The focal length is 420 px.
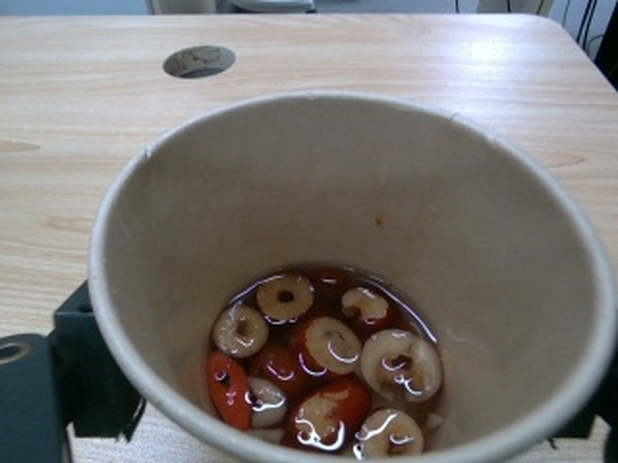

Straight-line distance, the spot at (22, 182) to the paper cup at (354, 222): 171 millimetres.
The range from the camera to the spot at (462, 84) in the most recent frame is 256 millimetres.
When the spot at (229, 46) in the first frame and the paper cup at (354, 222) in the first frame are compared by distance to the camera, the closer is the paper cup at (354, 222) in the first frame.
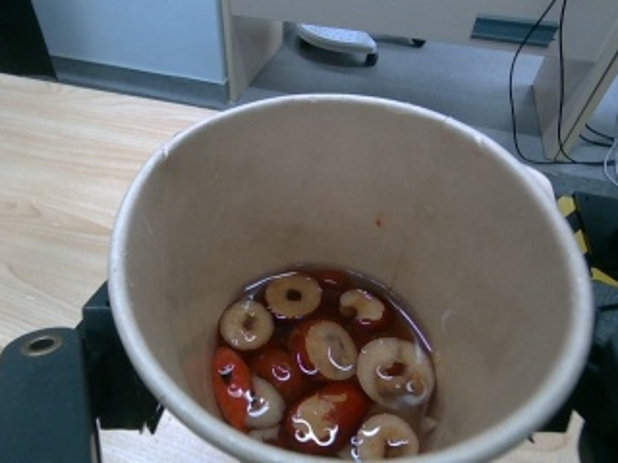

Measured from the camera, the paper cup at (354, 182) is 117 millimetres away.
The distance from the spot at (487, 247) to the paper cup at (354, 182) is 40 millimetres.
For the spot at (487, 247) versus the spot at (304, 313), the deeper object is the spot at (304, 313).
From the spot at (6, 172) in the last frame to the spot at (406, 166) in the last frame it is 373 millimetres.
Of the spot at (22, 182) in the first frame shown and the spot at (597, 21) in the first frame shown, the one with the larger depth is the spot at (597, 21) in the first frame shown.
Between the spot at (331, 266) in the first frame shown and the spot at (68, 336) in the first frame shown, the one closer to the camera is the spot at (68, 336) in the first frame shown.
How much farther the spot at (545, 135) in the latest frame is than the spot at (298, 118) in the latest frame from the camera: 1410 millimetres.
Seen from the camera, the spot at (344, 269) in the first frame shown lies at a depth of 141 millimetres.
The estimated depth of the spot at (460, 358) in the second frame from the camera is 99 millimetres.
